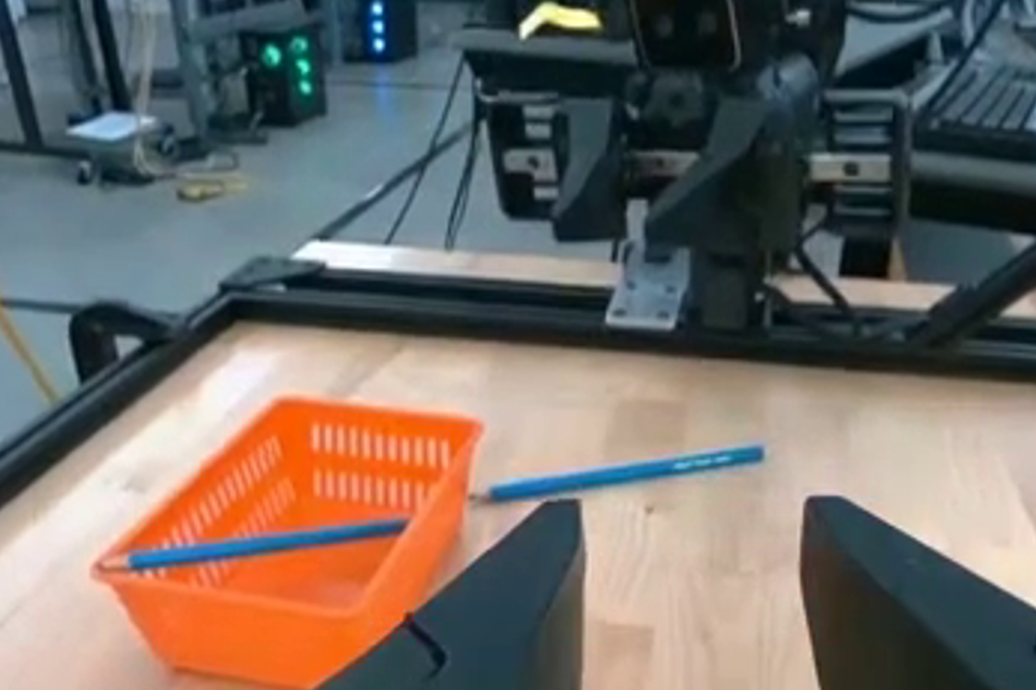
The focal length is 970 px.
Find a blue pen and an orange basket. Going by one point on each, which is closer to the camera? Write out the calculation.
Blue pen: at (729, 458), depth ≈ 55.3 cm
Orange basket: at (270, 619), depth ≈ 36.3 cm
Comparison: 36.3 < 55.3
Closer to the camera: orange basket
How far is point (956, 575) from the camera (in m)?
0.08
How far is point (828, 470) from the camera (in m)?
0.55
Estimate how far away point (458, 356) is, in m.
0.68
